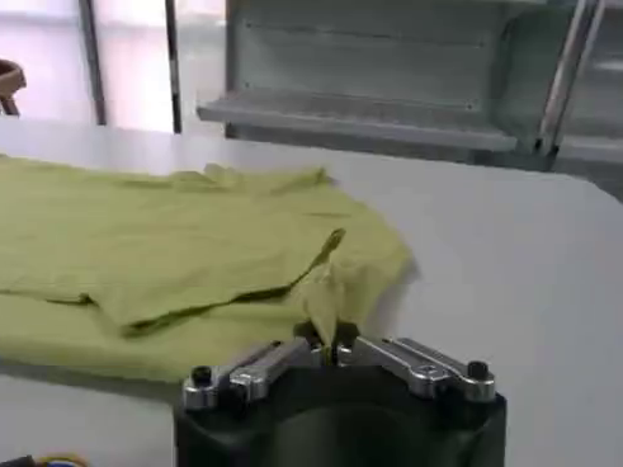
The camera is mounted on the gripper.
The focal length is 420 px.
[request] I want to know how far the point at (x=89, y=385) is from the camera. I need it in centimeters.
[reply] 22.0cm
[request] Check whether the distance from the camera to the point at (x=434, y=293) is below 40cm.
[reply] Yes
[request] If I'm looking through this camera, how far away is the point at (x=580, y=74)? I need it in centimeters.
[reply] 95.0cm
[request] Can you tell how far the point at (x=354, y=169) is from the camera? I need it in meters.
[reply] 0.586m
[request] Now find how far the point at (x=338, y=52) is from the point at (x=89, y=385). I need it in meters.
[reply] 1.411m
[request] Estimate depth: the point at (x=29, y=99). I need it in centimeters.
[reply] 196.6cm
